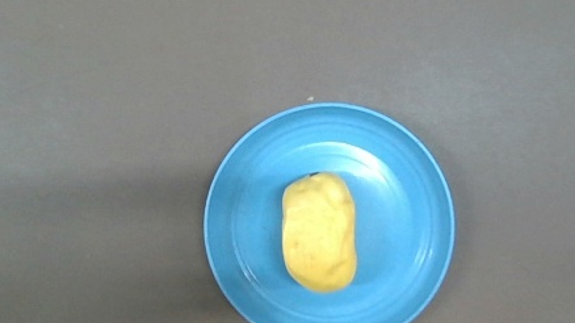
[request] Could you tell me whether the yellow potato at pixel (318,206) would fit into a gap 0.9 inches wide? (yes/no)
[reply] No.
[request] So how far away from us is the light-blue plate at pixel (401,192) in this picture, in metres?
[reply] I'd estimate 0.406 metres.
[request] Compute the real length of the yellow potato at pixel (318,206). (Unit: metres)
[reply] It measures roughly 0.088 metres.
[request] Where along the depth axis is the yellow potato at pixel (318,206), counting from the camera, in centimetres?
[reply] The depth is 36.5 centimetres.
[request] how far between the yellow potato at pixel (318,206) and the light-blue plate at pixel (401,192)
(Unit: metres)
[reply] Estimated: 0.078 metres.
